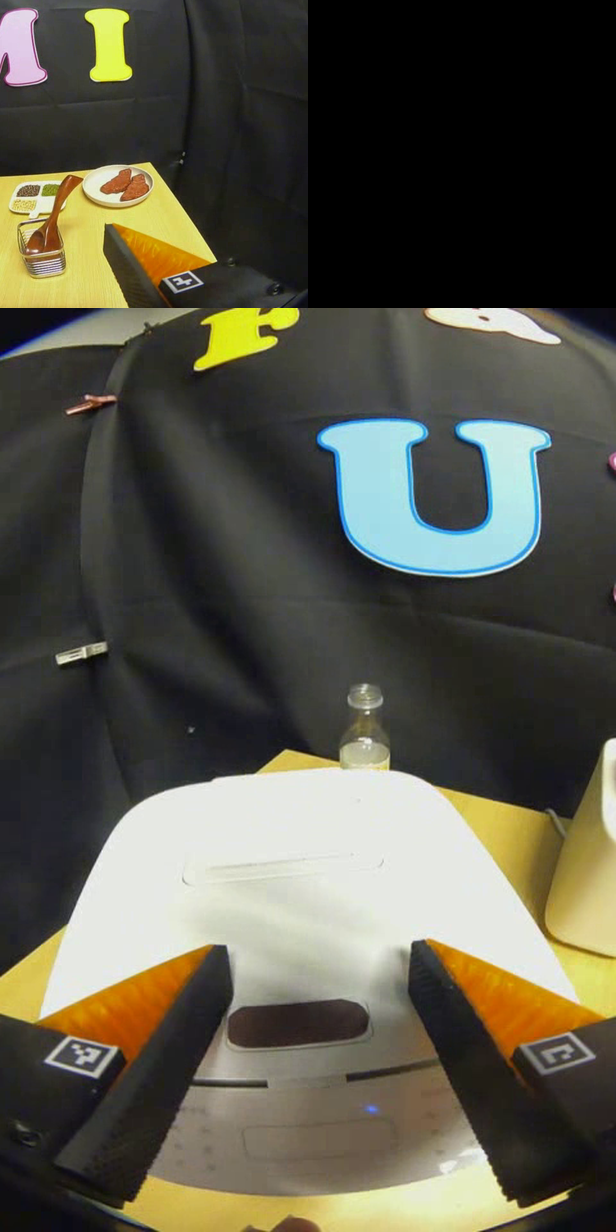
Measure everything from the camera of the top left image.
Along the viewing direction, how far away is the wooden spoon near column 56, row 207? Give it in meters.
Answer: 0.389 meters.
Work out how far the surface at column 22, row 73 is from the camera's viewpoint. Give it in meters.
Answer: 0.649 meters.
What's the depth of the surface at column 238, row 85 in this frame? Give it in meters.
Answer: 0.841 meters.
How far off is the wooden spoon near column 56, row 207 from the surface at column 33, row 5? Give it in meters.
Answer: 0.755 meters.
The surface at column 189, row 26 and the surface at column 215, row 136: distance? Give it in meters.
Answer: 0.530 meters.
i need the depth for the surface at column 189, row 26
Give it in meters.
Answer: 0.881 meters.
